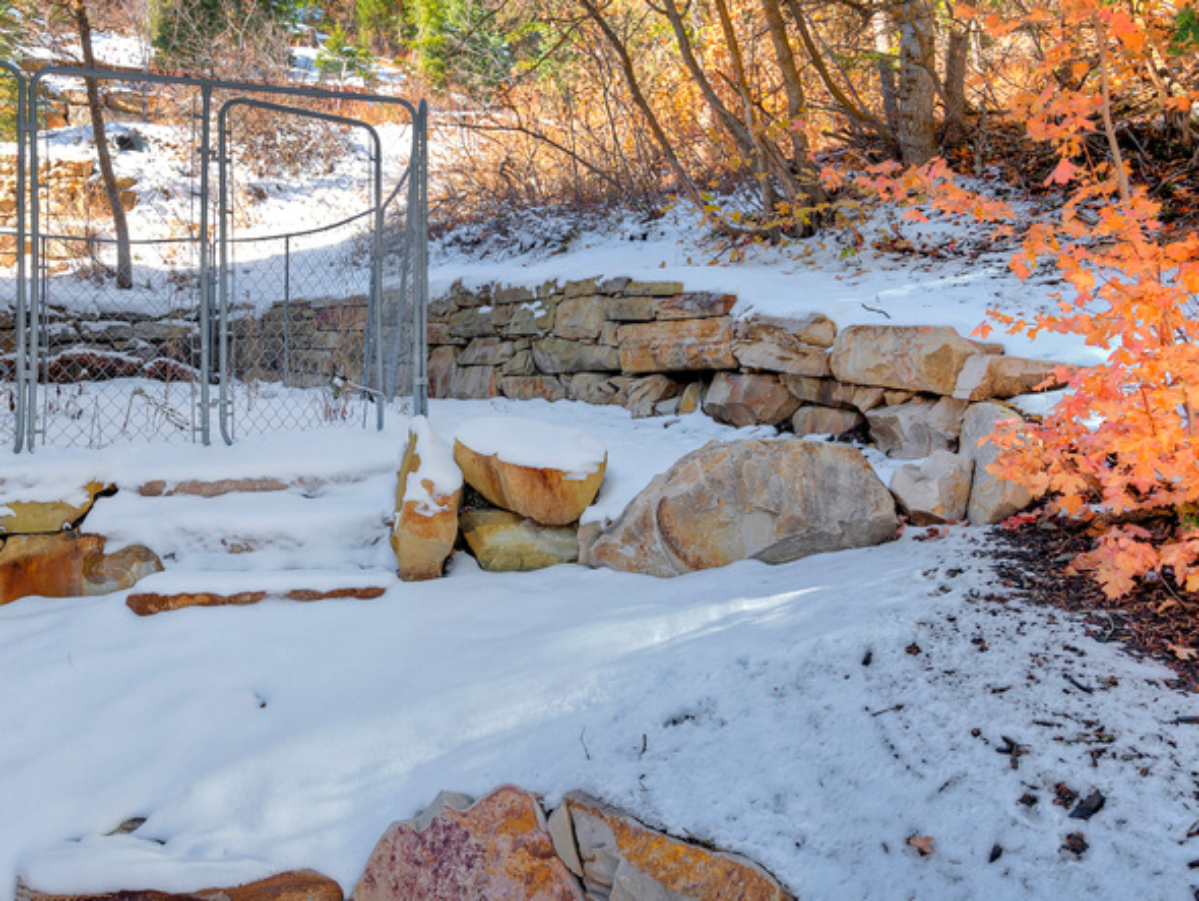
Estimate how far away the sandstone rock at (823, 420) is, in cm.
464.5
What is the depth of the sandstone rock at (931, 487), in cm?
336.5
